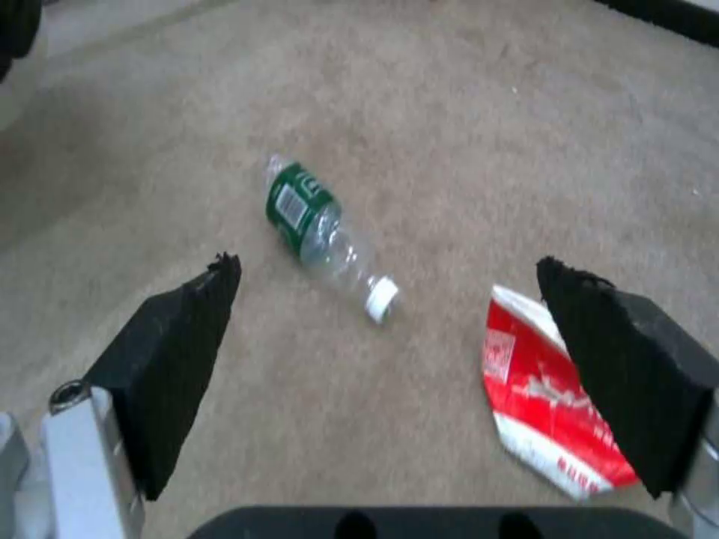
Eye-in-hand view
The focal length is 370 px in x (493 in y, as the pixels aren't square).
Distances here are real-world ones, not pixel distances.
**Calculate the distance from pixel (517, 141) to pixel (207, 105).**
18.1 in

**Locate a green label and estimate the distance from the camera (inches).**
(291, 201), 13.8 in

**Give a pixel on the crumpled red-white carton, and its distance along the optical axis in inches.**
(547, 390), 11.7 in

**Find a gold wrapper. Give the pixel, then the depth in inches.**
I don't see any gold wrapper in this image.

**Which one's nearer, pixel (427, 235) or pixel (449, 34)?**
pixel (427, 235)

